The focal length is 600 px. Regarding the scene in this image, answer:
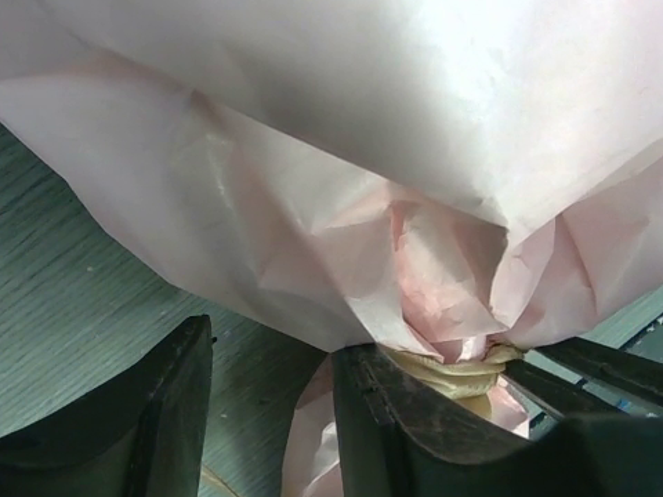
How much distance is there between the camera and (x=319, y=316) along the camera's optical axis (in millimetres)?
121

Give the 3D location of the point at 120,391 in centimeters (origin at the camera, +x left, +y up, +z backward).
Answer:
(3.3, -2.3, -9.1)

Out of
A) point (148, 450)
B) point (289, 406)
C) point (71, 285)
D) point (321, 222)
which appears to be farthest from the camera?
point (289, 406)

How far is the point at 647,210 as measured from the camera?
14.4 centimetres

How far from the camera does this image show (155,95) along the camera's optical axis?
3.61 inches

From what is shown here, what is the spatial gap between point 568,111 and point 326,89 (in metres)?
0.04

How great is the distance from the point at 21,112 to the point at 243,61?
41mm

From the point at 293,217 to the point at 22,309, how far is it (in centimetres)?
7.3

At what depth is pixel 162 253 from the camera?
109mm

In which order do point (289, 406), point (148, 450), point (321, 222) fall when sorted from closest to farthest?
point (148, 450) < point (321, 222) < point (289, 406)

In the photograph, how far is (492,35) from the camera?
7.9 centimetres

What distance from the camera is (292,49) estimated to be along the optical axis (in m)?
0.08

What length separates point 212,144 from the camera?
0.318 ft

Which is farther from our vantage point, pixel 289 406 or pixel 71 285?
pixel 289 406

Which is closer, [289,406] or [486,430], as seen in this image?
[486,430]

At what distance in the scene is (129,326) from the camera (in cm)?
15.5

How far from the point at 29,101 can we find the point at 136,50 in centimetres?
2.4

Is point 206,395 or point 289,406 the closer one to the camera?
point 206,395

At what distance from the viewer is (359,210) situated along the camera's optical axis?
11.5 centimetres

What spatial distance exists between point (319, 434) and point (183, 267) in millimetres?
68

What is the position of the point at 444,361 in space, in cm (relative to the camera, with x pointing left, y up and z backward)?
(-2.8, -2.8, -15.3)

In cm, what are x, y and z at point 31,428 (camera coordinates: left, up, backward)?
(3.9, -2.4, -7.4)

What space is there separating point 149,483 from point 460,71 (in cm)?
6.7
